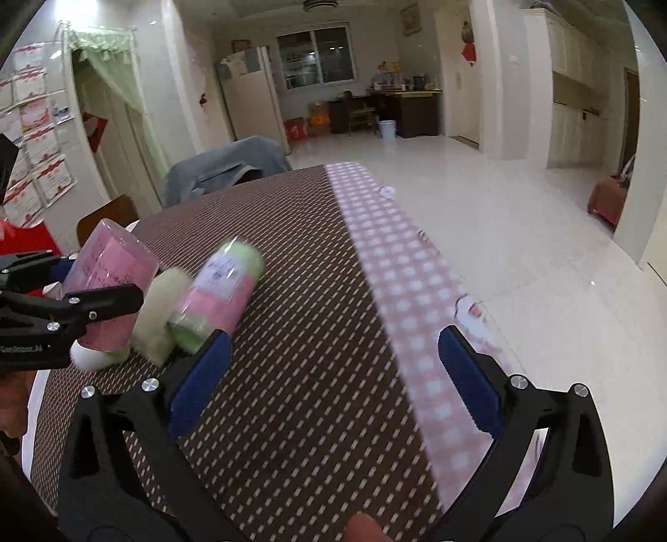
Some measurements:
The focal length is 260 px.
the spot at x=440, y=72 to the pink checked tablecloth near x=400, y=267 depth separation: 247.5 centimetres
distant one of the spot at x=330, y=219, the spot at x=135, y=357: The spot at x=330, y=219
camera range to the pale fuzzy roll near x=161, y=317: 22.1 centimetres
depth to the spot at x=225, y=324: 22.6 centimetres
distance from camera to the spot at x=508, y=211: 162.0 centimetres
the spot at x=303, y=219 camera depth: 43.1 centimetres
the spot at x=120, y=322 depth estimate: 11.4 centimetres
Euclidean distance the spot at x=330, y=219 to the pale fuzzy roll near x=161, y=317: 28.6 centimetres
